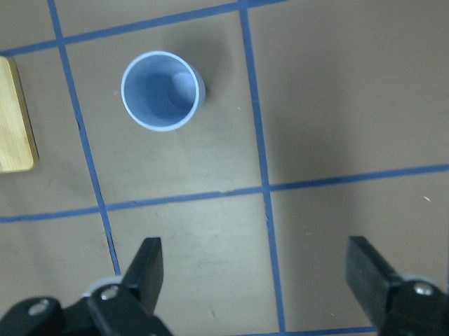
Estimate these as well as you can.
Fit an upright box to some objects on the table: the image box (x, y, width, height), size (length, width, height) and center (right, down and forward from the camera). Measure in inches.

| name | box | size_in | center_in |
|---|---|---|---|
| blue cup | [121, 51, 85, 81] | [3.0, 3.0, 4.1] | [-2.3, -3.5, 14.8] |

